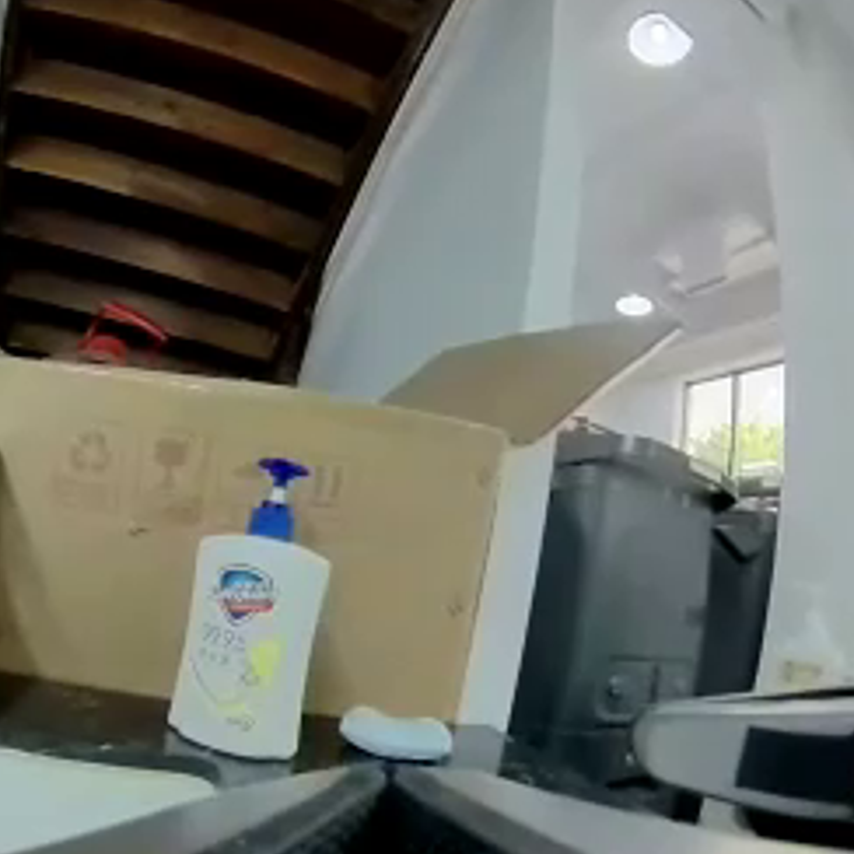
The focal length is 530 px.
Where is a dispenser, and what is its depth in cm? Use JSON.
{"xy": [246, 631], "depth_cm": 33.2}
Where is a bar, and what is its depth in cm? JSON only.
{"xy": [397, 736], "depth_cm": 38.3}
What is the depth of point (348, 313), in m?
1.928
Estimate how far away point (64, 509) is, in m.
0.368
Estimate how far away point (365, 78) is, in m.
1.493
